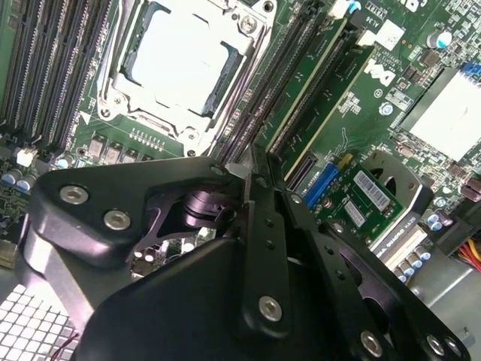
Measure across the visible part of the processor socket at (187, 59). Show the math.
Physical size: about 7.3 cm
Endpoints: (118, 30), (245, 84)
Apparent size = sqrt((245 - 118)^2 + (84 - 30)^2) = 138 px
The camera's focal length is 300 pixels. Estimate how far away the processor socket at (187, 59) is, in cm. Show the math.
Depth = focal length * physical size / apparent size = 300 * 7.3 / 138 = 15.9 cm
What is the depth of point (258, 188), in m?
0.12
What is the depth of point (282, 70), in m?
0.17
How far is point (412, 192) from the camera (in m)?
0.14
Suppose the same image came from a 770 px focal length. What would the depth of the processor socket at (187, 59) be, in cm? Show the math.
Depth = focal length * physical size / apparent size = 770 * 7.3 / 138 = 40.7 cm
